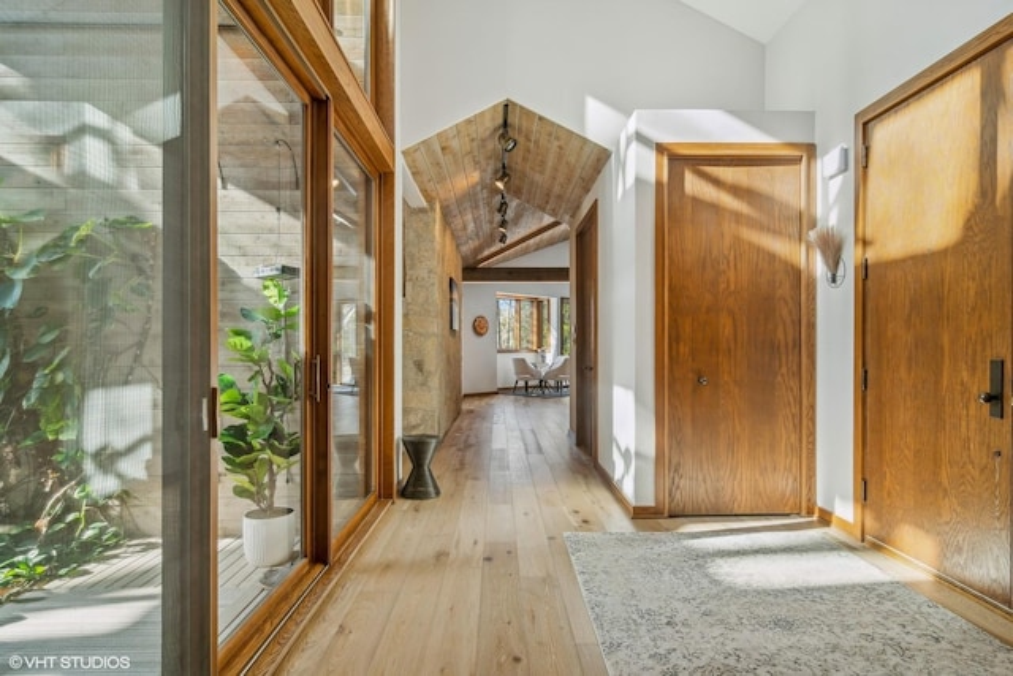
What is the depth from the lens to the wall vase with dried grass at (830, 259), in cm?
331.1
